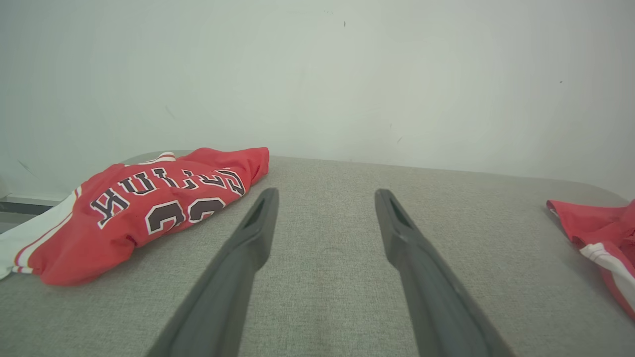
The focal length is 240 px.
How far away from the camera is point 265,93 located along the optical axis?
0.574m

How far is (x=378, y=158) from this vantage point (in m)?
0.658

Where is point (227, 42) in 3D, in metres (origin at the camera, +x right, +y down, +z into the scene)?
(-0.196, -0.283, 0.525)

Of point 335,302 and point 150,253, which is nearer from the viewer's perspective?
point 335,302

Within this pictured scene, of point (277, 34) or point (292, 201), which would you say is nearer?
point (292, 201)

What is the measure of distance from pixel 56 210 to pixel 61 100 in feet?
1.555

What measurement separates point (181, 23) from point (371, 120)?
480mm

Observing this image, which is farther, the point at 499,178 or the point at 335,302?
the point at 499,178

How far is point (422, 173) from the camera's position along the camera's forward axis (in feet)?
1.460

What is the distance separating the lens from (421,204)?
0.335 m

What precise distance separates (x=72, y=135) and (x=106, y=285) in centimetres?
63.8

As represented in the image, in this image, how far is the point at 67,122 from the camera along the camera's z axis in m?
0.586

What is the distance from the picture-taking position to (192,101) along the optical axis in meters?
0.576

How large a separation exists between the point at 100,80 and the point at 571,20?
1117 millimetres

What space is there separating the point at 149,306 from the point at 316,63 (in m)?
0.523

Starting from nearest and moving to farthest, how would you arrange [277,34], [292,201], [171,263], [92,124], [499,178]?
[171,263] < [292,201] < [499,178] < [277,34] < [92,124]

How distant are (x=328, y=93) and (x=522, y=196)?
431 millimetres

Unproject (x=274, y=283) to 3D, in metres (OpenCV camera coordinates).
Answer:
(-0.037, 0.097, 0.210)

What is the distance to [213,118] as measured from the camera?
23.46 inches

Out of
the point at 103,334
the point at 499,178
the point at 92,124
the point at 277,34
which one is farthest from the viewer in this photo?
the point at 92,124

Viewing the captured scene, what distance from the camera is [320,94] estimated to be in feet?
1.902

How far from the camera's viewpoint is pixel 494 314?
19.9cm

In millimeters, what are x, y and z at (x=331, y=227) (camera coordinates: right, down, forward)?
(16, 64, 274)
